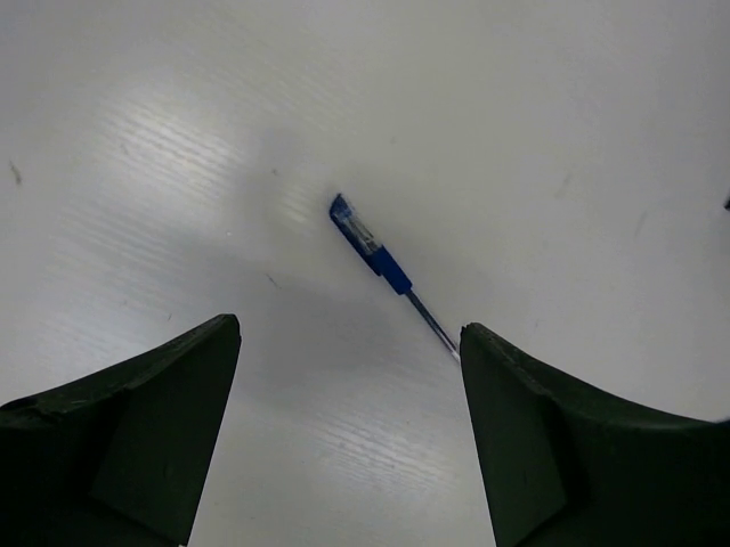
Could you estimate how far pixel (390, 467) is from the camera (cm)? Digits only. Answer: 28.0
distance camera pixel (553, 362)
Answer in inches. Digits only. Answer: 11.5
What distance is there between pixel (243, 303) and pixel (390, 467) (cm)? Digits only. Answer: 13.9
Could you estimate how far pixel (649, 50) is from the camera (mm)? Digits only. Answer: 265
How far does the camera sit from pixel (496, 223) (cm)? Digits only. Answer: 26.4
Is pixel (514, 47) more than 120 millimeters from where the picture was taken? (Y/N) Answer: Y.
